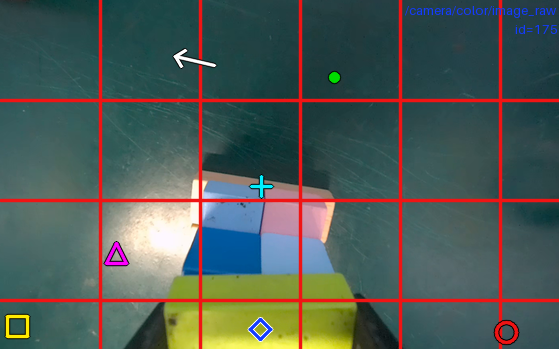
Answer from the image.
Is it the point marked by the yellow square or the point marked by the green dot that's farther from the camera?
the point marked by the yellow square
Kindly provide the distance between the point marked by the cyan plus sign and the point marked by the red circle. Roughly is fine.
about 188 millimetres
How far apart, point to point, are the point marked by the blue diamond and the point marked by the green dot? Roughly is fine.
about 111 millimetres
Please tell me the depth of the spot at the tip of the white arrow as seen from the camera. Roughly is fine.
about 129 millimetres
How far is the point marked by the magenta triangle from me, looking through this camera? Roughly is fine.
about 162 millimetres
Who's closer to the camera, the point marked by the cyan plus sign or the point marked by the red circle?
the point marked by the cyan plus sign
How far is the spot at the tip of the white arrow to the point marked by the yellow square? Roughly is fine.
about 209 millimetres
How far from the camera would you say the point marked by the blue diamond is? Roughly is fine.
about 86 millimetres
